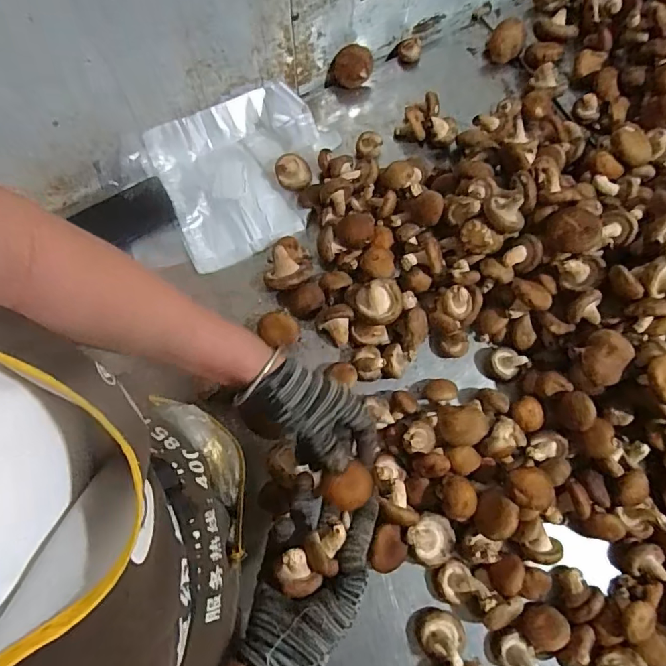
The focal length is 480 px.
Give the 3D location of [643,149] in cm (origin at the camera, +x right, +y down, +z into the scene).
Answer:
(38.3, -22.7, 59.0)

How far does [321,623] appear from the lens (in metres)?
0.381

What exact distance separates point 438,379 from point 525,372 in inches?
4.19

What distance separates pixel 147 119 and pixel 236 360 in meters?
0.403

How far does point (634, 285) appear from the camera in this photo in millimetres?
517

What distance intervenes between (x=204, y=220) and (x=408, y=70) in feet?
1.285

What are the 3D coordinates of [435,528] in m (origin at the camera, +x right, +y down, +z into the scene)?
(0.113, 0.217, 0.531)

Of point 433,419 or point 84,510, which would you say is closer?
point 84,510

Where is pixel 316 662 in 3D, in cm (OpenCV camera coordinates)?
(-1.3, 25.8, 37.4)

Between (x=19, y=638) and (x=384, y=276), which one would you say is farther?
(x=384, y=276)

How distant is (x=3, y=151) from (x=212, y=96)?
0.259 m

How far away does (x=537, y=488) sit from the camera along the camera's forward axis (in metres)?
0.495

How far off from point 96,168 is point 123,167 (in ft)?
0.113

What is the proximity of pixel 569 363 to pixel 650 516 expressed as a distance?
18.1cm

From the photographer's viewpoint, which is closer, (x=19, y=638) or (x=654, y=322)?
(x=19, y=638)

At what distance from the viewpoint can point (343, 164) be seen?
2.128 ft

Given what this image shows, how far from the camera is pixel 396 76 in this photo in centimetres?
74.0

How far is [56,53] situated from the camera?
49.5cm

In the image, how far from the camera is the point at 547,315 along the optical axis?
1.842 ft

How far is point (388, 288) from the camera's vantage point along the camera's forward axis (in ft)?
1.896

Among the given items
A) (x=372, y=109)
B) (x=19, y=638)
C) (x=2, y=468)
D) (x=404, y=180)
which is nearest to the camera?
(x=19, y=638)

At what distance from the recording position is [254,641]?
0.382 metres

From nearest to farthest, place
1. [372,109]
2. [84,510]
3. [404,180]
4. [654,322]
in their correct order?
[84,510] < [654,322] < [404,180] < [372,109]
